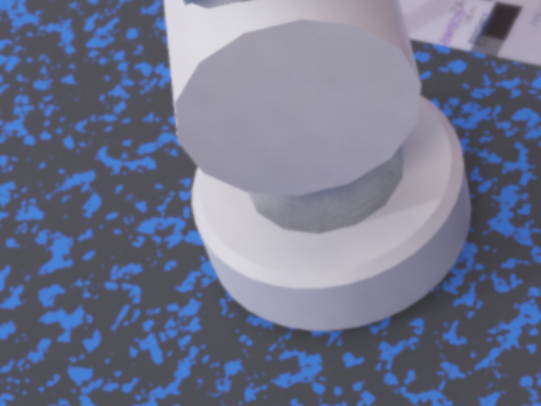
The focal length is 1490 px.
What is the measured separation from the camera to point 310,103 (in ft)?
1.570

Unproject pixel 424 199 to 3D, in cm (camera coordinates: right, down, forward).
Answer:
(5.7, -0.1, 54.9)

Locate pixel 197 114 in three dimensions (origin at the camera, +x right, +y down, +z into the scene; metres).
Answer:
(-0.023, -0.028, 0.477)

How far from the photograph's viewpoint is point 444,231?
54.8cm

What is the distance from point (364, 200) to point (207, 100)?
94 millimetres

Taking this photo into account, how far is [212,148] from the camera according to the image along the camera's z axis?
0.489 m

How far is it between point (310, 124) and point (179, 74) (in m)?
0.046

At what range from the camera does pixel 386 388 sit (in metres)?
0.542

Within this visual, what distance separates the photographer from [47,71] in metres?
0.688

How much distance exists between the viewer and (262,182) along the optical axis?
504 mm

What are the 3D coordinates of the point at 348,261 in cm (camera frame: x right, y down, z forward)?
(2.8, 2.1, 53.8)

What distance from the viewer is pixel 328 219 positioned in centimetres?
54.3

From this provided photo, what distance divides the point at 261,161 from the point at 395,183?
0.075 metres

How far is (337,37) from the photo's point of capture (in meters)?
0.458

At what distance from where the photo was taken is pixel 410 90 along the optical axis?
18.86 inches
